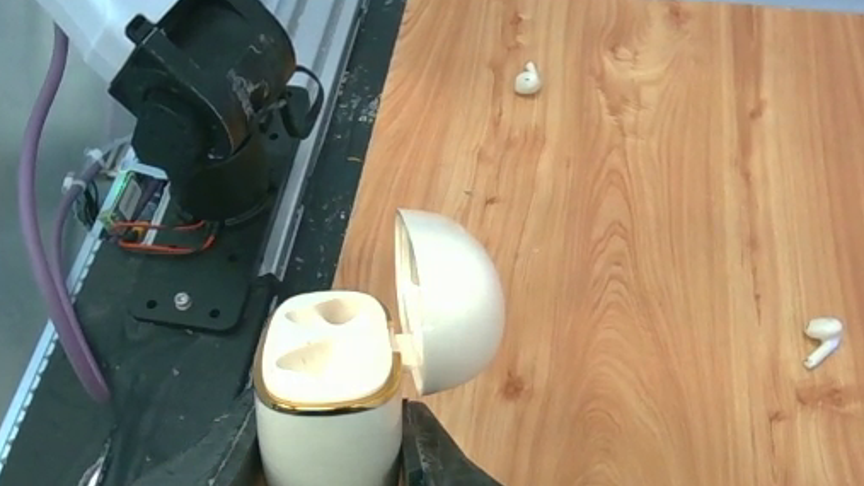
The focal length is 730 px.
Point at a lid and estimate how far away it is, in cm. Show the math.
Location: (450, 290)
Edges: (449, 219), (449, 387)
Size in pixels = 387 - 219 = 168 px
Actual size ≈ 2.5 cm
Distance = focal length × actual size / size in pixels = 730 × 2.5 / 168 = 10.9 cm
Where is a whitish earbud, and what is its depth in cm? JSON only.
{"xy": [525, 82], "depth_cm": 51.3}
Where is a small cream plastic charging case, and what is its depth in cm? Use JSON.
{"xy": [334, 353], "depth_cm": 10.6}
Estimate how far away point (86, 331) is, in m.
0.44
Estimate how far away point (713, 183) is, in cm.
47.1
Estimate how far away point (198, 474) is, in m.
0.10
